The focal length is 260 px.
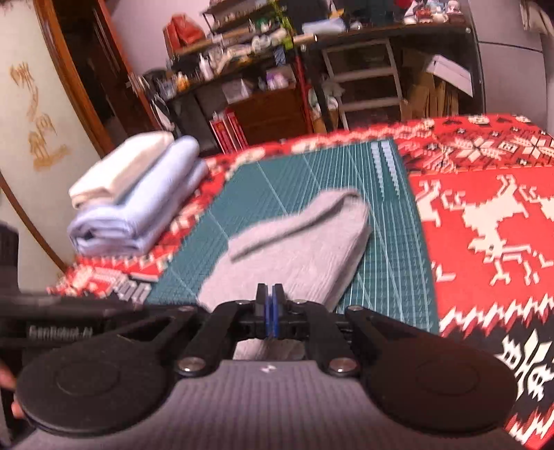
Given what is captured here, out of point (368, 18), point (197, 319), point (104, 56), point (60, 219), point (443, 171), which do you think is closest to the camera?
point (197, 319)

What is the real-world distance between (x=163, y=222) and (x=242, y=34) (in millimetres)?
1710

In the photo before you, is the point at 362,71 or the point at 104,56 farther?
the point at 104,56

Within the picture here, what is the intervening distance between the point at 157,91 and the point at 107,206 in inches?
70.80

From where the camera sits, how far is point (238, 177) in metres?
0.469

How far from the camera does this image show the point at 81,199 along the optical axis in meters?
0.381

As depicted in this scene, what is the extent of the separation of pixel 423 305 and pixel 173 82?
2153 mm

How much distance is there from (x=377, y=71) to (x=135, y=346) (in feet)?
5.863

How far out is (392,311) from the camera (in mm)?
169

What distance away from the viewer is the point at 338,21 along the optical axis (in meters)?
0.982

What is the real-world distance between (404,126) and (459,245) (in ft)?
1.061

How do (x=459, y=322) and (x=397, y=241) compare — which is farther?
(x=397, y=241)

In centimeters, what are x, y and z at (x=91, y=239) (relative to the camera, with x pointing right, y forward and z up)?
(-32.6, 39.5, -2.3)

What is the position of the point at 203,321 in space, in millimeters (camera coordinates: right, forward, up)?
(-22, 84, -33)

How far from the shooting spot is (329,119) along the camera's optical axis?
1348 mm

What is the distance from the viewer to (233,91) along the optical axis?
159.8cm

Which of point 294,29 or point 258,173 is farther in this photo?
point 294,29

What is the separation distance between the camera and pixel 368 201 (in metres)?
0.279

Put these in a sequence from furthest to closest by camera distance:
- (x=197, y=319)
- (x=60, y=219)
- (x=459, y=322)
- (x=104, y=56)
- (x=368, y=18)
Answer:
1. (x=104, y=56)
2. (x=60, y=219)
3. (x=368, y=18)
4. (x=459, y=322)
5. (x=197, y=319)

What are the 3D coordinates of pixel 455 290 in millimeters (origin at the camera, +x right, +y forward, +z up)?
(146, 156, -50)

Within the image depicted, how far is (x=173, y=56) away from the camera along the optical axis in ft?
5.286

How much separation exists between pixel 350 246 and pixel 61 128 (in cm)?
172.7

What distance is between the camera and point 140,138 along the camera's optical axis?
499 millimetres
